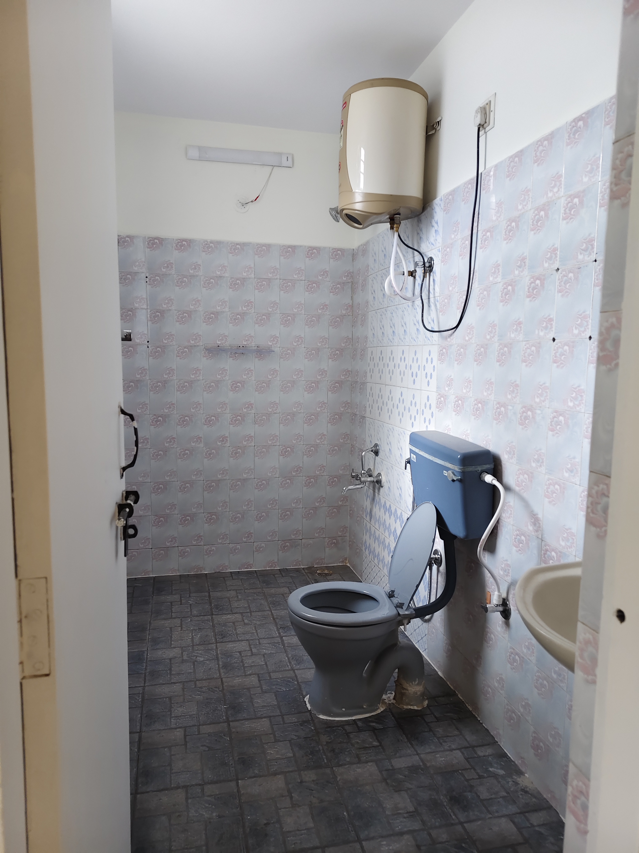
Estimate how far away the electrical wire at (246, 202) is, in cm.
341.3
